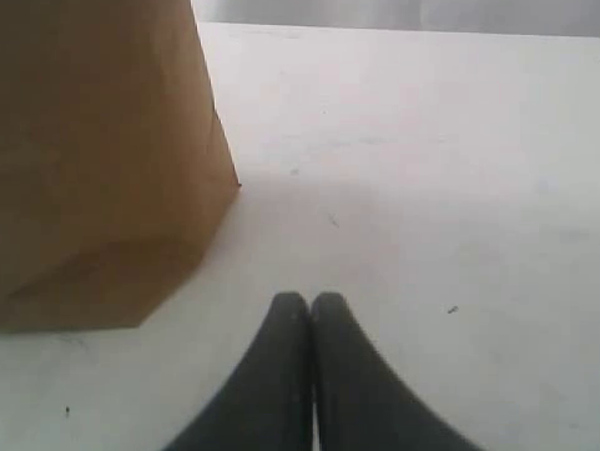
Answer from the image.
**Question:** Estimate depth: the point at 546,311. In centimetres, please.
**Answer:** I'd estimate 34.7 centimetres.

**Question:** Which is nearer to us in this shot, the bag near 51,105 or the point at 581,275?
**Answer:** Looks like the bag near 51,105.

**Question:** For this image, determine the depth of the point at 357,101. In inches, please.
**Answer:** Depth: 22.0 inches.

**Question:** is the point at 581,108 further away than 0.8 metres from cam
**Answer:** no

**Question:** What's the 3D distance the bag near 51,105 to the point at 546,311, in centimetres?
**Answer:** roughly 27.4 centimetres

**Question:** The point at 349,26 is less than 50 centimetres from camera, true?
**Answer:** no

